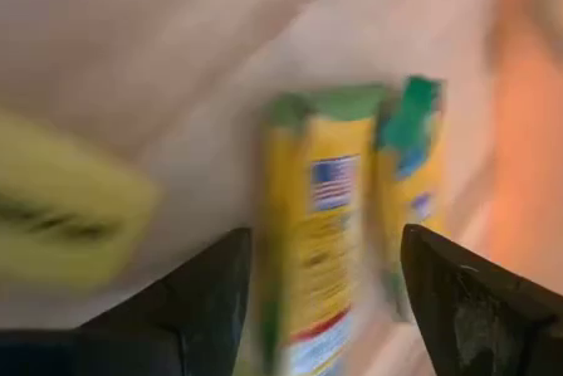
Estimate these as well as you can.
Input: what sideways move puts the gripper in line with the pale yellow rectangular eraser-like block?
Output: 5.1 cm to the left
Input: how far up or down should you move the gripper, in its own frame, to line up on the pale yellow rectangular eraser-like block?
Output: 2.9 cm up
